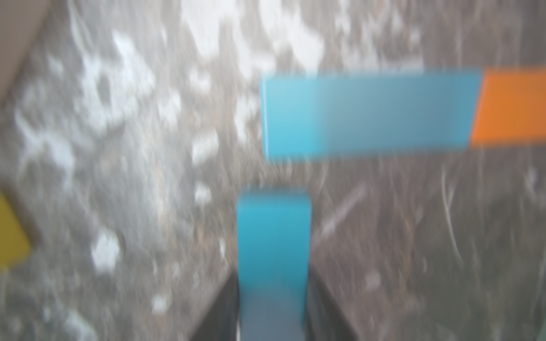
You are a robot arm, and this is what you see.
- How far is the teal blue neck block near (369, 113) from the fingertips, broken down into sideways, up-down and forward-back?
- 38 mm to the right, 73 mm up and 14 mm forward.
